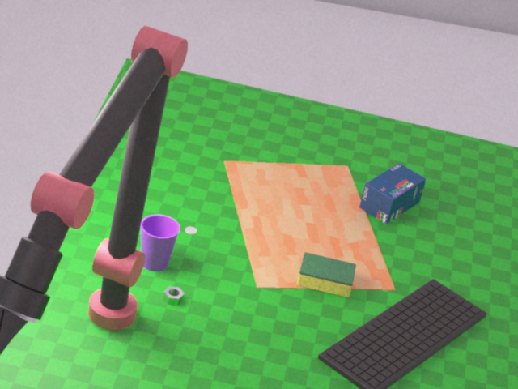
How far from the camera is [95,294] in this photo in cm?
247.4

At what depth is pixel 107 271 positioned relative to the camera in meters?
2.394

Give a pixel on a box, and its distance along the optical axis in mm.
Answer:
(392, 193), 2843 mm

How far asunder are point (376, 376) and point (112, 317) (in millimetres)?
477

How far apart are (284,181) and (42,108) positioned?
193.1cm

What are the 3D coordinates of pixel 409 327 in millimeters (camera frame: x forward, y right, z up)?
(2571, 279, -248)

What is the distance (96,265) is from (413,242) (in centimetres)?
73.5

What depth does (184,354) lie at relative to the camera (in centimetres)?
243.5

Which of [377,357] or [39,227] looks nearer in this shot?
[39,227]

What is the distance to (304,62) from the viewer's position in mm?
5227

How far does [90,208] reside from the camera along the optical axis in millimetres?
2040

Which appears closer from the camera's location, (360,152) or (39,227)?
(39,227)

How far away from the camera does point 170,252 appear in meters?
2.594

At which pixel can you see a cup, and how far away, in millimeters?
(158, 241), 2557 millimeters

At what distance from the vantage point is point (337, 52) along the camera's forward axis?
533.8 centimetres

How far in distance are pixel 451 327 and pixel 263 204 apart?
48.9 cm

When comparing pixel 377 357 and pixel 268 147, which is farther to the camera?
pixel 268 147

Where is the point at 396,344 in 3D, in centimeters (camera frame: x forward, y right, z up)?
(252.5, 25.2, -27.4)

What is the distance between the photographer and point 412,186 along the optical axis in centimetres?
287.6
